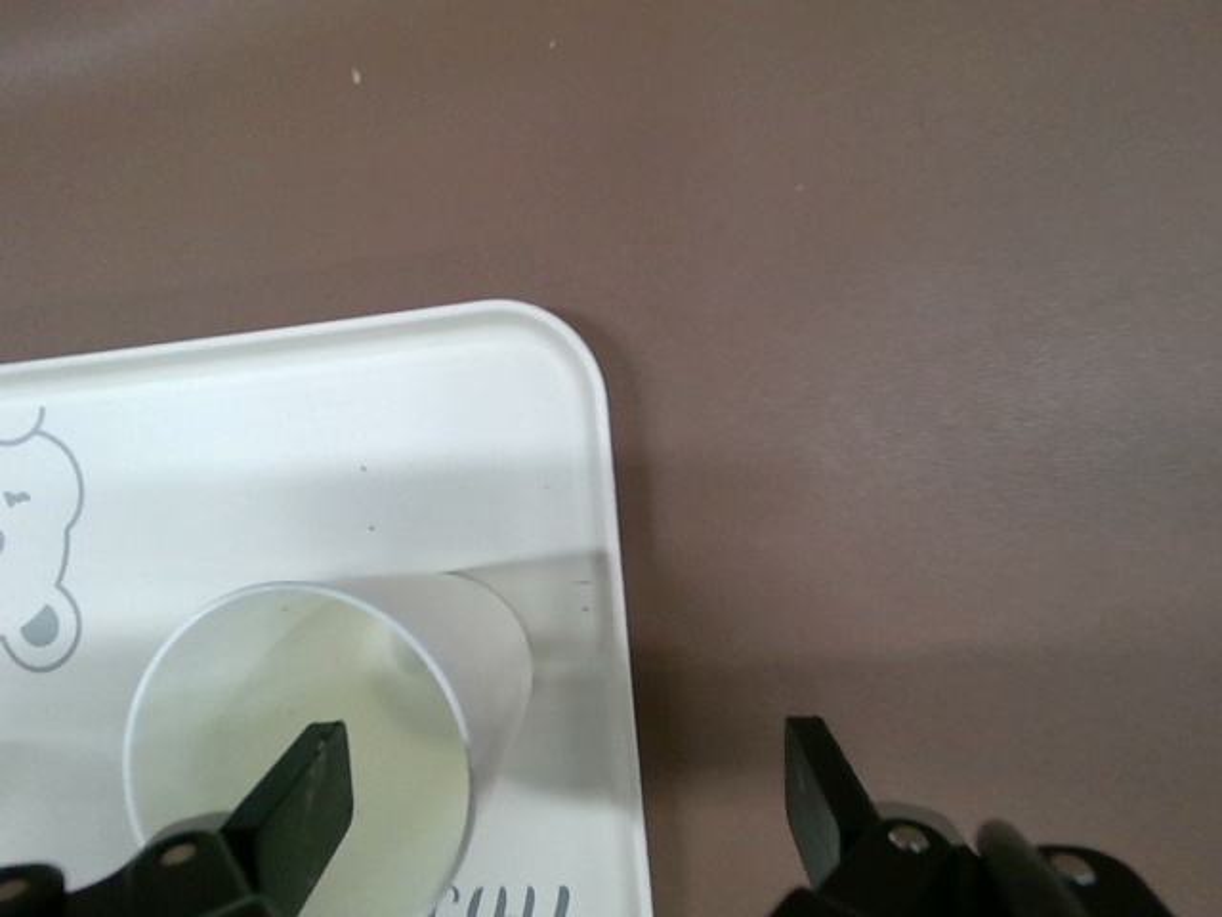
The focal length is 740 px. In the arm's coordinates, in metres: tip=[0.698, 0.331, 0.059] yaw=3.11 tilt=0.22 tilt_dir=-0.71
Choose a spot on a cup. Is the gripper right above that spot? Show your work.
Cup: at (455, 707)
Where the gripper would land: (610, 666)
Gap right in the image ~ -0.018 m
Gap up in the image ~ 0.010 m, ignoring height (the point only appears below the landing spot because of the viewpoint)
Image right, in the arm's axes = (cos(yaw), sin(yaw)) = (cos(3.11), sin(3.11)) = (-1.000, 0.032)
Image up, in the arm's axes = (-sin(yaw), cos(yaw)) = (-0.032, -1.000)
Move = gap right * image right + gap up * image up = -0.018 * (-1.000, 0.032) + 0.010 * (-0.032, -1.000) = (0.018, -0.011) m
Target = tip + move = (0.698, 0.331) + (0.018, -0.011) = (0.716, 0.320) m
Distance to move = sqrt(0.018**2 + (-0.011)**2) = 0.021 m
Lined up (within 0.02 m)? 0.021 >= 0.02, so no
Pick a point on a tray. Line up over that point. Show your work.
Tray: at (426, 440)
Where the gripper would land: (610, 666)
Gap right in the image ~ -0.057 m
Gap up in the image ~ 0.068 m
Image right, in the arm's axes = (cos(yaw), sin(yaw)) = (cos(3.11), sin(3.11)) = (-1.000, 0.032)
Image up, in the arm's axes = (-sin(yaw), cos(yaw)) = (-0.032, -1.000)
Move = gap right * image right + gap up * image up = -0.057 * (-1.000, 0.032) + 0.068 * (-0.032, -1.000) = (0.055, -0.070) m
Target = tip + move = (0.698, 0.331) + (0.055, -0.070) = (0.753, 0.261) m
Distance to move = sqrt(0.055**2 + (-0.070)**2) = 0.089 m
Already lined up (within 0.02 m)? 0.089 >= 0.02, so no
